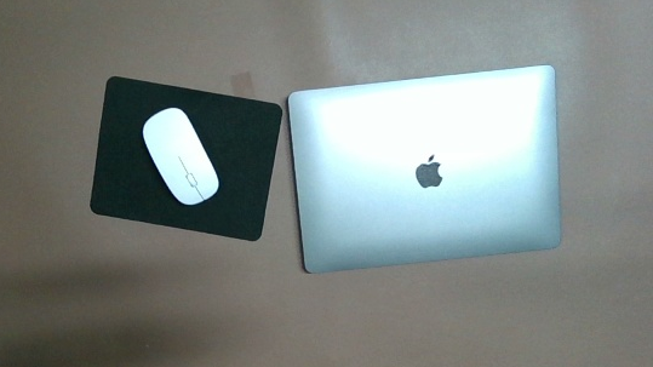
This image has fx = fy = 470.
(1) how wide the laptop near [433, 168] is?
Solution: 20.7 cm
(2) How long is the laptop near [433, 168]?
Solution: 30.1 cm
